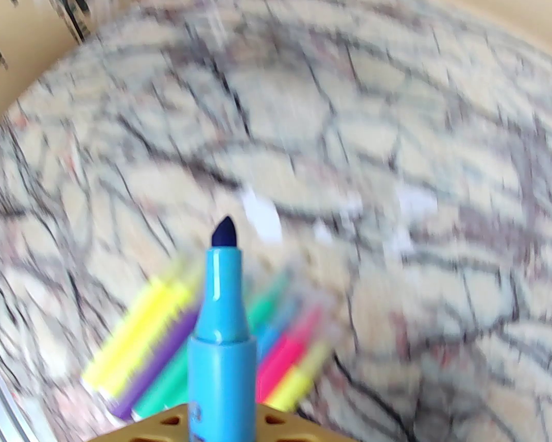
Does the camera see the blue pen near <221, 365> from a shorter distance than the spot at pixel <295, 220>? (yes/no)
yes
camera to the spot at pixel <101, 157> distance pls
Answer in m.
Somewhere near 0.314 m.
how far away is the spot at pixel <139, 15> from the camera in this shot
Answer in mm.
It's roughly 490 mm from the lens.
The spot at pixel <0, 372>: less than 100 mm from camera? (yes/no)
no
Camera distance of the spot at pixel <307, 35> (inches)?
Its depth is about 14.3 in.
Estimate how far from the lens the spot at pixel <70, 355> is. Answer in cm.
I'd say 21.6 cm.
